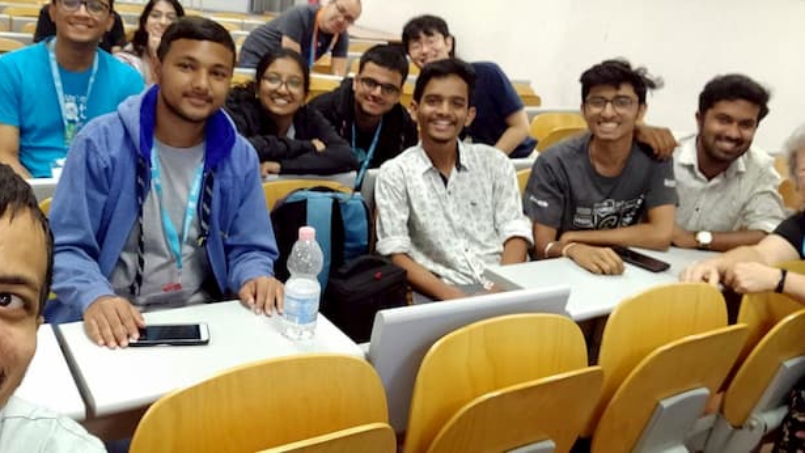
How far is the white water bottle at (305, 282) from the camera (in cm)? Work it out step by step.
Endpoints: (309, 226), (298, 338)
Real span ≈ 25.1 cm
Apparent span = √((309 - 298)² + (338 - 226)²) = 113 px
Focal length ≈ 700 px
Distance from the camera = focal length × real span / apparent span = 700 × 25.1 / 113 = 155.5 cm
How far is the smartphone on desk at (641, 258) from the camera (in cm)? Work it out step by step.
Endpoints: (611, 247), (669, 268)
Real span ≈ 20.5 cm
Apparent span = √((669 - 611)² + (268 - 247)²) = 62 px
Distance from the camera = focal length × real span / apparent span = 700 × 20.5 / 62 = 231.5 cm
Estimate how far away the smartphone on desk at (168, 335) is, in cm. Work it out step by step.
Endpoints: (130, 342), (209, 341)
Real span ≈ 16.8 cm
Apparent span = √((209 - 130)² + (342 - 341)²) = 79 px
Distance from the camera = focal length × real span / apparent span = 700 × 16.8 / 79 = 148.9 cm
